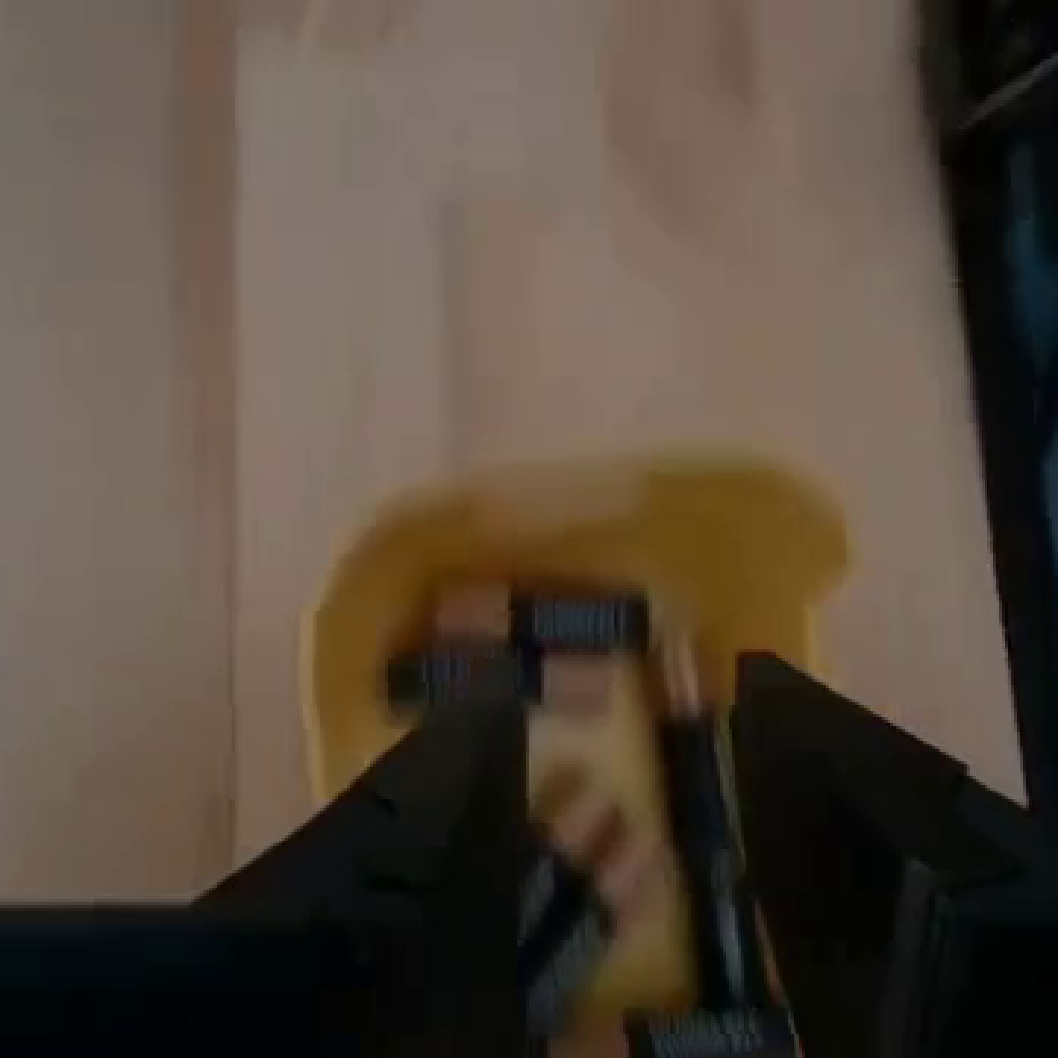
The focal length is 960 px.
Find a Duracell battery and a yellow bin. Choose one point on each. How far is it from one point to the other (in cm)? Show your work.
Duracell battery: pixel (565, 621), depth: about 20.3 cm
Yellow bin: pixel (709, 530), depth: about 19.8 cm
Gap across the image: about 3.5 cm
Depth gap = 20.3 - 19.8 = 0.5 cm
Total distance = sqrt(gap across the image^2 + depth gap^2) = sqrt(3.5^2 + 0.5^2) = 3.5 cm
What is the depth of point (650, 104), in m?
0.250
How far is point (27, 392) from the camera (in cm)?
19.5
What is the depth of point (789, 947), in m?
0.086
